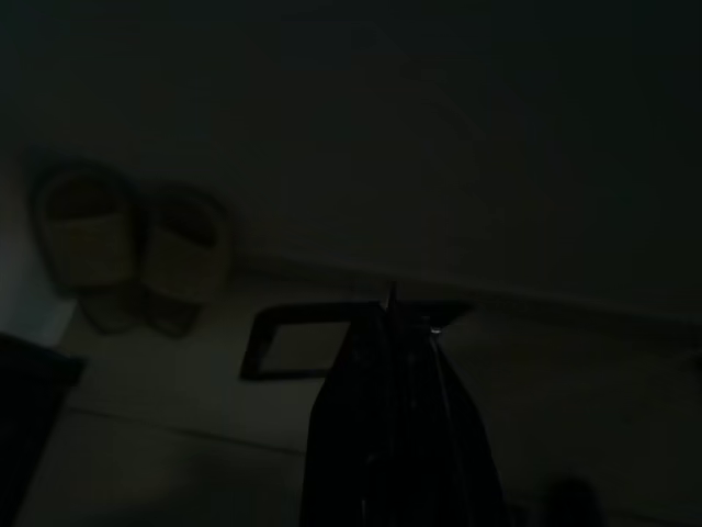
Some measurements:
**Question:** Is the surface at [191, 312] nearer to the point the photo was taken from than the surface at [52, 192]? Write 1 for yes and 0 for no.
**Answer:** 0

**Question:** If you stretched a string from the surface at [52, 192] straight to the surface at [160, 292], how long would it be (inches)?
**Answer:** 6.6 in.

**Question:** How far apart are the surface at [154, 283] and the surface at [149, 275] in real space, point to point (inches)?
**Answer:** 0.5 in.

